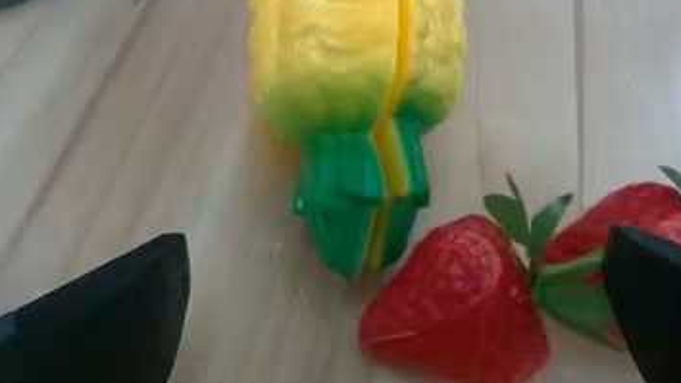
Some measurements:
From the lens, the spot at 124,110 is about 14.2cm away.
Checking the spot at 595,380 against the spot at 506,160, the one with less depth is the spot at 595,380.
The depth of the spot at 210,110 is 14.7cm.
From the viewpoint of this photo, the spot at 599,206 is 13.1cm away.
